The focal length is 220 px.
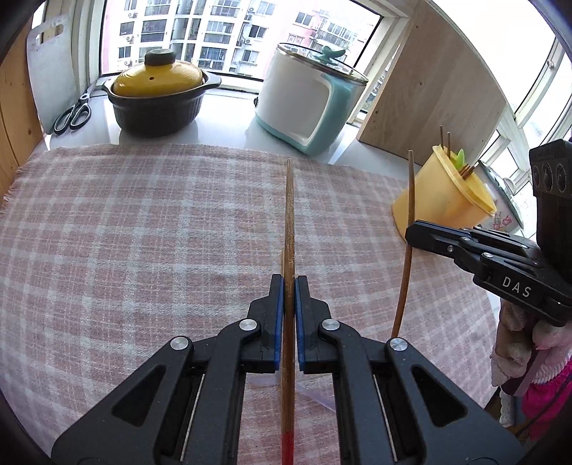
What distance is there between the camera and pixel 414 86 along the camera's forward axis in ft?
1.224

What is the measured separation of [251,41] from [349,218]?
1.454 ft

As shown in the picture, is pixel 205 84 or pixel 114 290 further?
pixel 205 84

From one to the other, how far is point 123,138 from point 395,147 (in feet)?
1.967

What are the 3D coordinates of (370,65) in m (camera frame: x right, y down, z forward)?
(0.203, -0.385, 0.400)

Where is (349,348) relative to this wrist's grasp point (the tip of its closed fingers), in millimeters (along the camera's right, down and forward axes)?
(22, 7, -65)

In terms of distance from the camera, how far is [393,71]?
0.347 m

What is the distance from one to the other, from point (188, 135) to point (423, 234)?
33.3 cm

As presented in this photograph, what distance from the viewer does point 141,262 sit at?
0.176 meters

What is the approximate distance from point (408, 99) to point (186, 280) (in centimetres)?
55.9

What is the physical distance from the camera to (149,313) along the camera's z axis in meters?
0.154

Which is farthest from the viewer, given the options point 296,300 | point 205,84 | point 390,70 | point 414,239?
point 390,70

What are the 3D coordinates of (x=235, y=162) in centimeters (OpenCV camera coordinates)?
(-7.2, -8.8, 29.1)

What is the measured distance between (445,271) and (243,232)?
0.360 m

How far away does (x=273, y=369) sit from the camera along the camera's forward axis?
0.219ft

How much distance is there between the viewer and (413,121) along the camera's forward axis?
0.447m

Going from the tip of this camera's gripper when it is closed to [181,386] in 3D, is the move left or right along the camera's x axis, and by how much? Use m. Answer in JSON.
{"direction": "left", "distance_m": 0.033}

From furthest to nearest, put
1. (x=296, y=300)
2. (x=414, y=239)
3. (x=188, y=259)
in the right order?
(x=188, y=259) > (x=414, y=239) > (x=296, y=300)

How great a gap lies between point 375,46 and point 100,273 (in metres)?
0.643

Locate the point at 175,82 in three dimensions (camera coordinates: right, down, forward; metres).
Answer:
(-0.150, -0.194, 0.224)

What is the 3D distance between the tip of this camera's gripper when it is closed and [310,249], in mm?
124

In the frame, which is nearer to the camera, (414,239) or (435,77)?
(414,239)

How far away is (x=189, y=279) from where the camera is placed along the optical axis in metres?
0.185

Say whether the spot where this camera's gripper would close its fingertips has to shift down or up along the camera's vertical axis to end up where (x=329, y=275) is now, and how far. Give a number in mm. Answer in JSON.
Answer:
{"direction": "down", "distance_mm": 22}

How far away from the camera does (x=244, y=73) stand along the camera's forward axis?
42.7cm

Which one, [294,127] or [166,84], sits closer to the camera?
[166,84]

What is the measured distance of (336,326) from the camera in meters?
0.076
